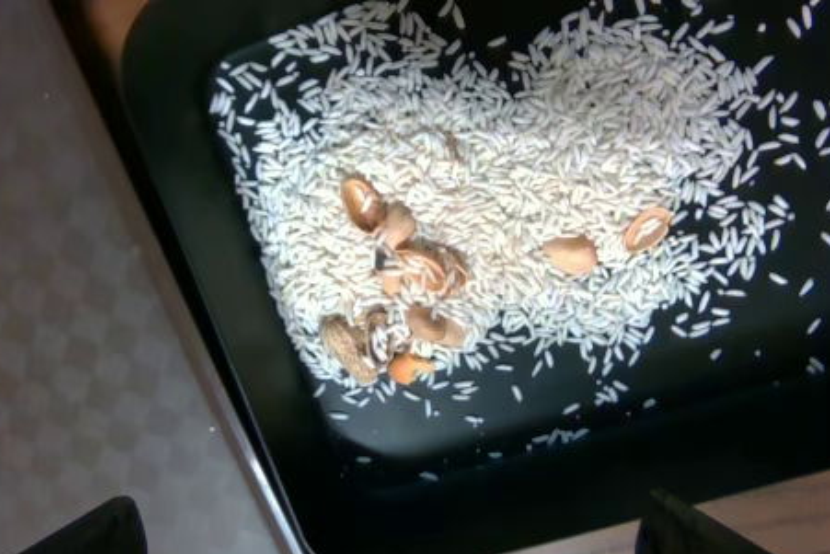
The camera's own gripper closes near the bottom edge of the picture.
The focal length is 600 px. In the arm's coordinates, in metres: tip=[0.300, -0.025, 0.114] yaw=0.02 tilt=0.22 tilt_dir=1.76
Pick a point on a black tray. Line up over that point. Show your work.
Black tray: pixel (755, 422)
Where the gripper would land: (393, 355)
Offset right in the picture: about 0.127 m
Offset up in the picture: about -0.022 m
Picture right, in the arm's axes = (cos(yaw), sin(yaw)) = (cos(0.02), sin(0.02)) = (1.000, 0.020)
Picture up, in the arm's axes = (-sin(yaw), cos(yaw)) = (-0.020, 1.000)
Move = offset right * picture right + offset up * picture up = 0.127 * (1.000, 0.020) + (-0.022) * (-0.020, 1.000) = (0.127, -0.019) m
Target = tip + move = (0.300, -0.025) + (0.127, -0.019) = (0.427, -0.044) m
Length of the move = sqrt(0.127^2 + (-0.019)^2) = 0.128 m
Lined up before the move (within 0.02 m)? 0.128 >= 0.02, so no
